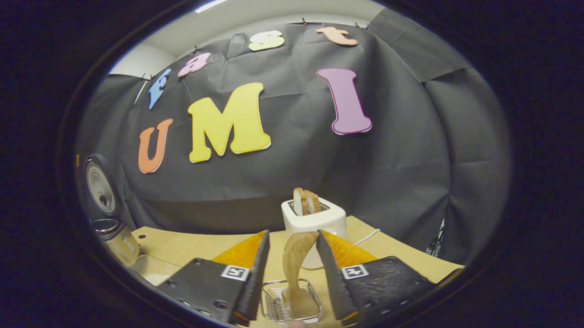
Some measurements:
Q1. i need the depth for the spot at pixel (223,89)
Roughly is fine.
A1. 48cm

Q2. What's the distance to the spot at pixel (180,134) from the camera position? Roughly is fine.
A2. 51cm

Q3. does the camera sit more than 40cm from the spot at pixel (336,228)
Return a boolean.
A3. False

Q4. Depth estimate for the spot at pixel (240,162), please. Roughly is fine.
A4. 48cm

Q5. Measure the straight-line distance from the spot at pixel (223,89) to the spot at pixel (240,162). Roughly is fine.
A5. 38cm

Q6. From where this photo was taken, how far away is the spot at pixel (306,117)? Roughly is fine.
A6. 45cm

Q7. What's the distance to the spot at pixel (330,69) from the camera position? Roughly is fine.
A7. 43cm

